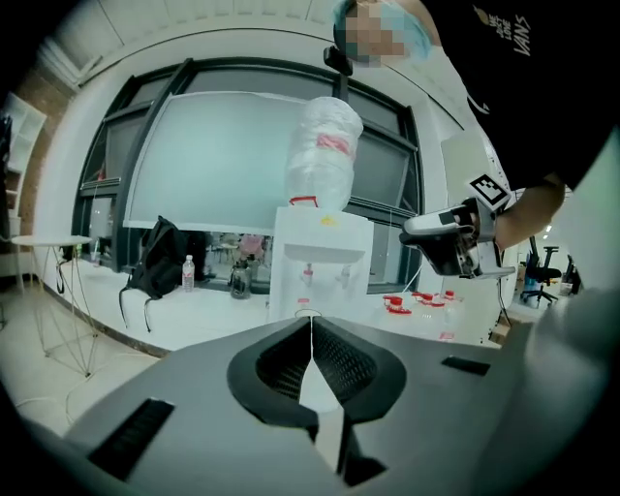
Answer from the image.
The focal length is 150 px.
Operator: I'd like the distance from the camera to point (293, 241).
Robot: 37.9 centimetres, roughly.
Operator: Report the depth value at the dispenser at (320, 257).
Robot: About 40.1 centimetres from the camera.
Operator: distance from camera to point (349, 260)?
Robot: About 42.6 centimetres from the camera.
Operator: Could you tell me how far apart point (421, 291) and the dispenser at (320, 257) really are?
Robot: ~140.7 centimetres
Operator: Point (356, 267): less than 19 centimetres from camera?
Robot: No.
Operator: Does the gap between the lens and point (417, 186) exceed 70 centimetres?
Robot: Yes.
